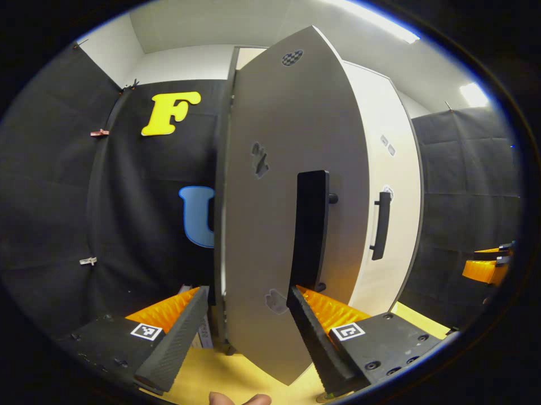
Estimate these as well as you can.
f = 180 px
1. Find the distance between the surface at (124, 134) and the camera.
62.7 centimeters
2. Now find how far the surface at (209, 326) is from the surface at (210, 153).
83.3 centimeters
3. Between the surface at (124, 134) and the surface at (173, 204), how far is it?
51.0 centimeters
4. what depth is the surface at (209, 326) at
42.7 centimeters
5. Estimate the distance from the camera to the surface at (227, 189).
33.3 centimeters
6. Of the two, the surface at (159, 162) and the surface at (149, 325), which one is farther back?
The surface at (159, 162)
